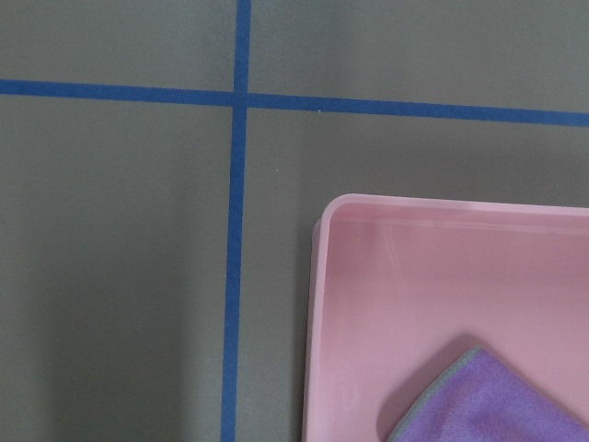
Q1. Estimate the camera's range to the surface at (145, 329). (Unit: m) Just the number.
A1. 0.294

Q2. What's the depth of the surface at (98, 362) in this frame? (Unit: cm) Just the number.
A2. 29.1

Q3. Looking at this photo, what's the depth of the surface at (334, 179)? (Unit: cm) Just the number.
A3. 30.4

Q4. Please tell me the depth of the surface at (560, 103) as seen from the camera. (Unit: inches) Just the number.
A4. 12.5

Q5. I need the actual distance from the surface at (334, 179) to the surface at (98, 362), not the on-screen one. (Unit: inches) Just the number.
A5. 8.1

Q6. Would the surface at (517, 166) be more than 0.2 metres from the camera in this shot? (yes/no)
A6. yes

